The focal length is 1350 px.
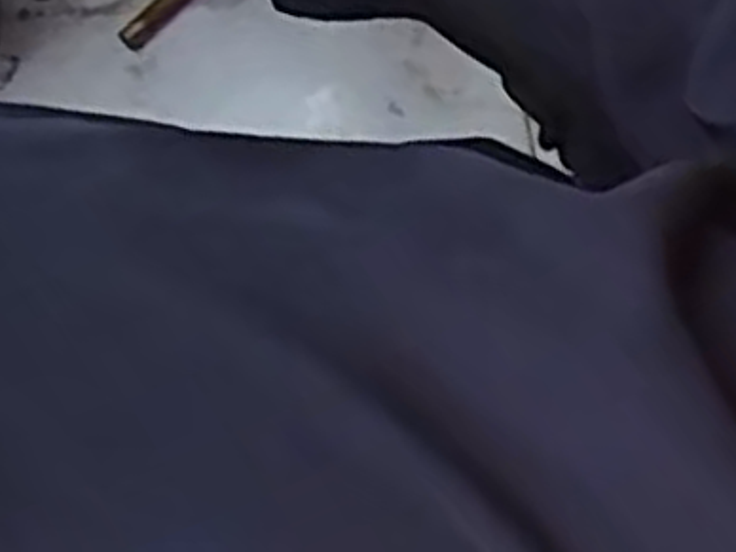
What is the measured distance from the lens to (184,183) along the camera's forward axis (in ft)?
1.161

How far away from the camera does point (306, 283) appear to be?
324 millimetres

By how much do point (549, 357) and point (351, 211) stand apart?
0.230 ft

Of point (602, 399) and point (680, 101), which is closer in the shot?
point (602, 399)

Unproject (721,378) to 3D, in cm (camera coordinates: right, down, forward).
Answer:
(8.1, 2.4, 31.5)

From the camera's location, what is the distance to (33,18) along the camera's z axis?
78.4 cm

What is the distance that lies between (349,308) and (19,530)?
0.297 feet

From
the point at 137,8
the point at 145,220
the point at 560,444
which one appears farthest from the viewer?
the point at 137,8

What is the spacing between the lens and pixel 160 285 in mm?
318

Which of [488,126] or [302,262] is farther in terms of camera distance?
[488,126]

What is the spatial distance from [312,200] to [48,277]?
0.076 metres

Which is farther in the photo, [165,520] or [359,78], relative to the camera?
[359,78]

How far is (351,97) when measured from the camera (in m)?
0.771

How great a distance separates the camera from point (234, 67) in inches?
30.63

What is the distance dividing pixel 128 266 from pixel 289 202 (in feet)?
0.171

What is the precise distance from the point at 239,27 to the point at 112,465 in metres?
0.518

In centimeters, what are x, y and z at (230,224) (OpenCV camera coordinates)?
(-3.4, -1.3, 33.8)

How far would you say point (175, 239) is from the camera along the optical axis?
330 mm

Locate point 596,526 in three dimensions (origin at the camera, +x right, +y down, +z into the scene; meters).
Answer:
(0.049, 0.054, 0.294)

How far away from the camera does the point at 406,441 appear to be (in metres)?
0.303

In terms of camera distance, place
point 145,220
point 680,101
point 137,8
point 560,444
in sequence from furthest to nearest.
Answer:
point 137,8 → point 680,101 → point 145,220 → point 560,444

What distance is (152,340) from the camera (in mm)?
311

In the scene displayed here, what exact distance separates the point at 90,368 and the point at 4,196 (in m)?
0.055
